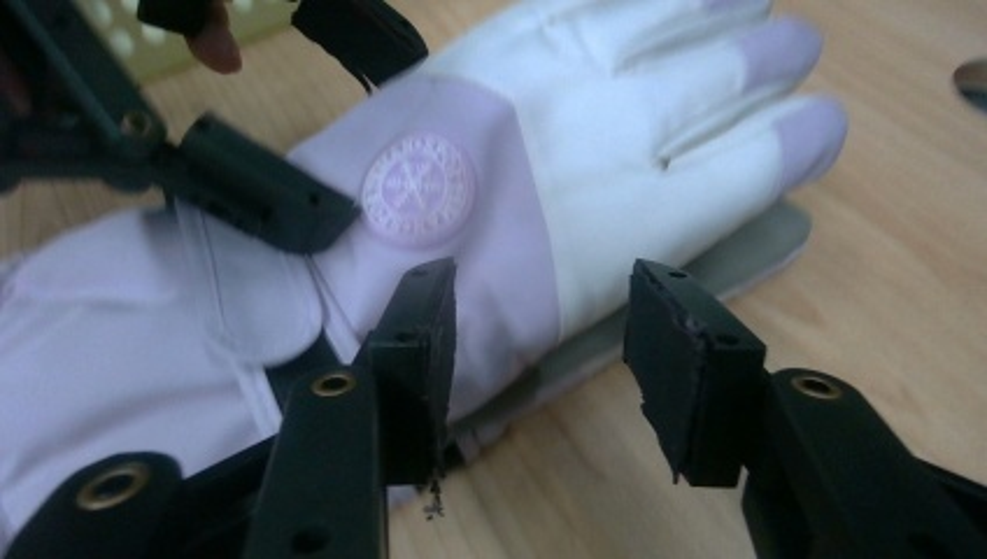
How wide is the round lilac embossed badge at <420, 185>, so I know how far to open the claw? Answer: ~2.7 cm.
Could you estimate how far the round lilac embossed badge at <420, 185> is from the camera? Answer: ~12.4 cm.
